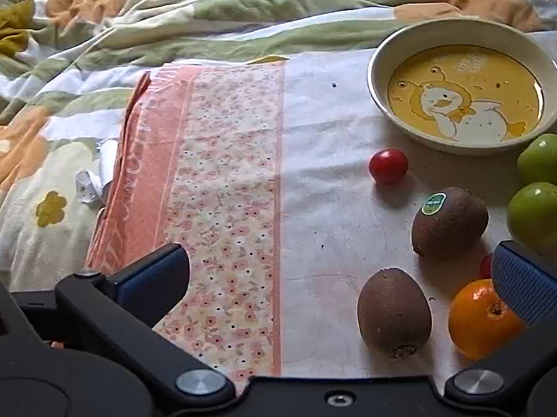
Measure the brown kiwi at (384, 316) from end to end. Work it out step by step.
Actual size ≈ 4.8 cm
Opposite edges: (359, 325), (427, 302)
Apparent size = sqrt((427 - 359)^2 + (325 - 302)^2) = 72 px
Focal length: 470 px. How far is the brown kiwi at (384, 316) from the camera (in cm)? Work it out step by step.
Distance = focal length * actual size / apparent size = 470 * 4.8 / 72 = 31.3 cm
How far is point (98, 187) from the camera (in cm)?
68.4
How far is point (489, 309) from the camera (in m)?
0.28
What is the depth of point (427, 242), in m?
0.34
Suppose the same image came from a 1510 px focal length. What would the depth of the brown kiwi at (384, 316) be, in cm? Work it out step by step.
Distance = focal length * actual size / apparent size = 1510 * 4.8 / 72 = 100.7 cm
